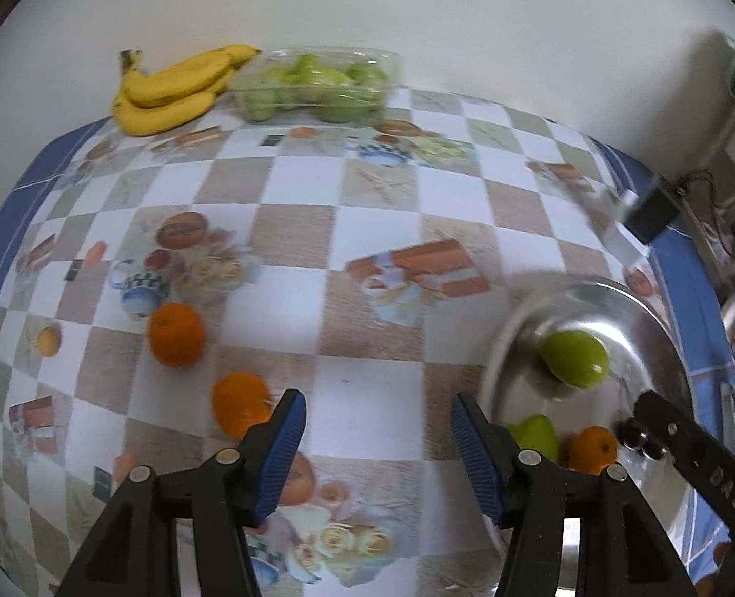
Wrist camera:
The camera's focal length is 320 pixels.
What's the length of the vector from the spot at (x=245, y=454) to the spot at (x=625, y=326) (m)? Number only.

0.28

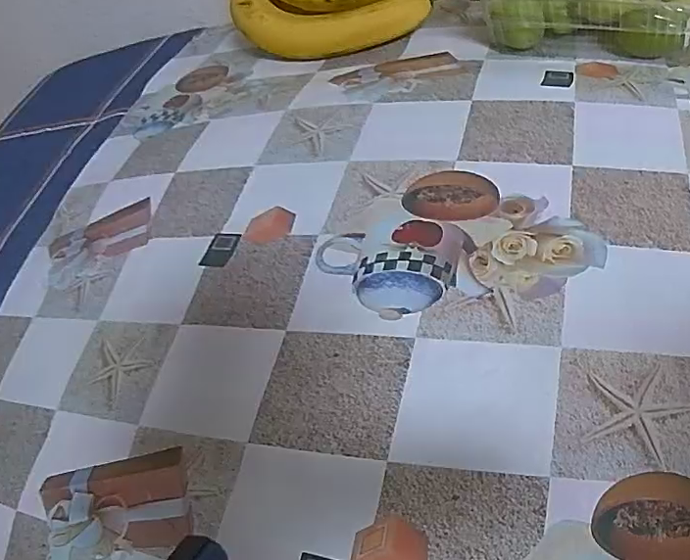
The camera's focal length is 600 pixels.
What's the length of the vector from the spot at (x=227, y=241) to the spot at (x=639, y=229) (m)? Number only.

0.23

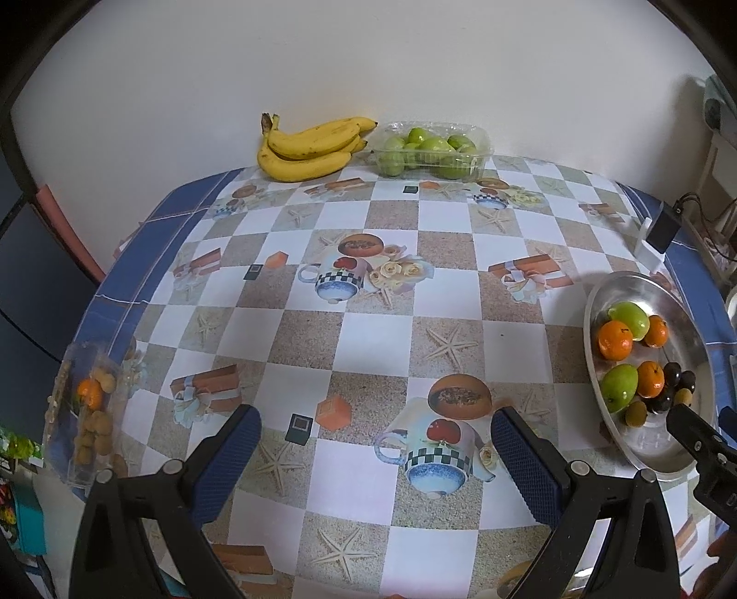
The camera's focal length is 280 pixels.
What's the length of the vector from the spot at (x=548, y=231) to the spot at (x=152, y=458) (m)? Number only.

0.55

